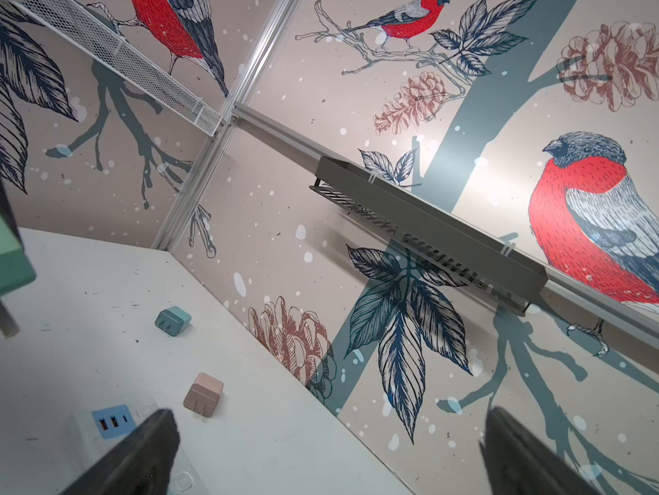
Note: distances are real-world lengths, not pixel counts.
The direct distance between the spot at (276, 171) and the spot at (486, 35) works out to 54.4 cm.
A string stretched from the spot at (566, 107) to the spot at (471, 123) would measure 16.2 cm.
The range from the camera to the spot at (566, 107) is 57.1 cm.
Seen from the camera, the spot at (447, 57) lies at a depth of 67.6 cm.
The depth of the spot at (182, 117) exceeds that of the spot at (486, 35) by 12.9 cm.
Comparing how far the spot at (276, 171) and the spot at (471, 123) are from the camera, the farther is the spot at (276, 171).
